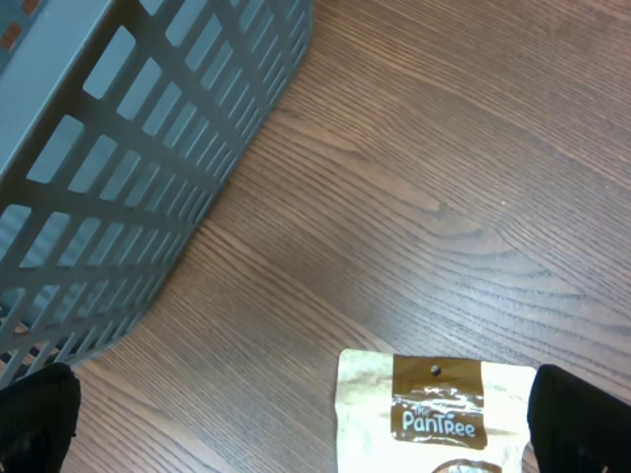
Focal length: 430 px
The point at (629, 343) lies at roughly 0.347 m from the camera.
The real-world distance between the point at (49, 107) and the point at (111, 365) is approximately 0.317 m.
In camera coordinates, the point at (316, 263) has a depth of 0.373 m.
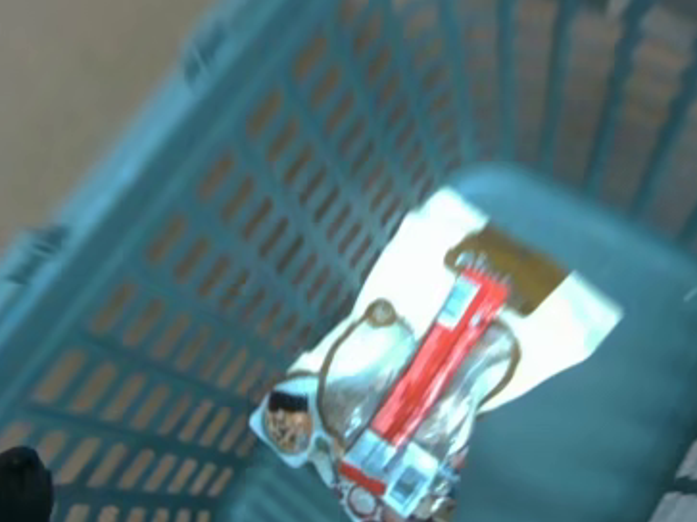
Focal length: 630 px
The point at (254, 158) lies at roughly 0.294 m from the camera.
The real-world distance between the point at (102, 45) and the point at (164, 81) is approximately 0.083 m.
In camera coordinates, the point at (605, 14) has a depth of 0.292 m.
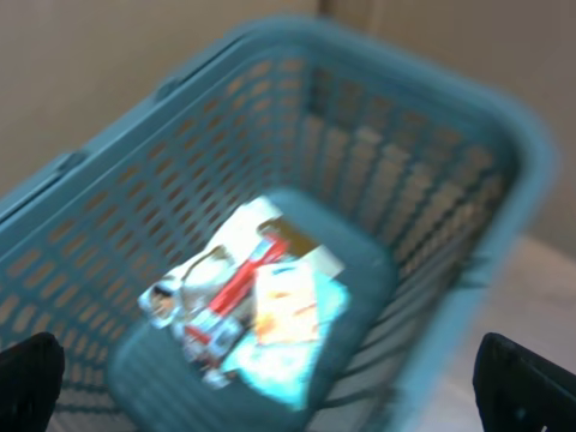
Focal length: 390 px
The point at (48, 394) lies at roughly 0.086 m from the camera.
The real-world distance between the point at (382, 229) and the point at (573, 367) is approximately 0.289 m.
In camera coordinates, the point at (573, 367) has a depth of 0.502 m.
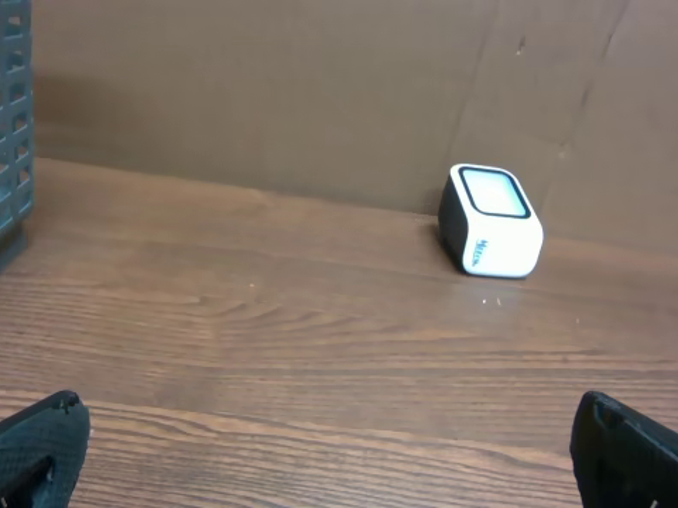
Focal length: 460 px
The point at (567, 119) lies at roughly 0.587 m from the camera.
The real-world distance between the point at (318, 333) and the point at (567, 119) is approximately 0.437 m.
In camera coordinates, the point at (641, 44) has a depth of 0.545 m.
